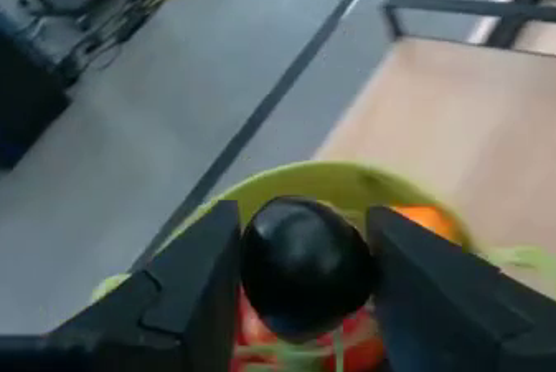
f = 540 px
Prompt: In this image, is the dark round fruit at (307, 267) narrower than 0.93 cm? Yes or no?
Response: no

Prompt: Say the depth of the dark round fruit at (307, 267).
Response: It's 9.1 cm away.

